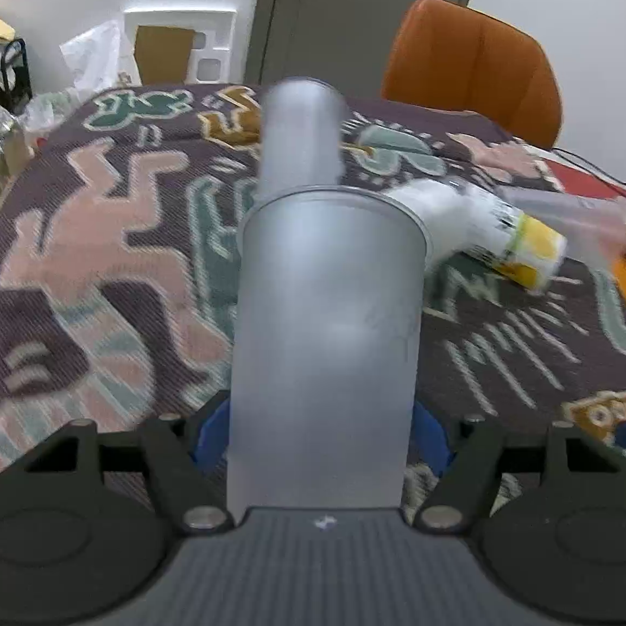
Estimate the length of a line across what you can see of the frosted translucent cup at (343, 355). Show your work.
True size ≈ 5.9 cm
Edges: (233, 350), (417, 359)
Apparent size = sqrt((417 - 233)^2 + (359 - 350)^2) = 184 px
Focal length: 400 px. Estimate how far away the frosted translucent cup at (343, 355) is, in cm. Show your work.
Distance from the camera = focal length * true size / apparent size = 400 * 5.9 / 184 = 12.8 cm
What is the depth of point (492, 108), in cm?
76.6
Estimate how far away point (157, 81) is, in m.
1.31
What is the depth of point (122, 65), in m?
1.15
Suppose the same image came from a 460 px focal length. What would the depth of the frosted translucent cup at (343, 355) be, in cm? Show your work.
Distance from the camera = focal length * true size / apparent size = 460 * 5.9 / 184 = 14.8 cm
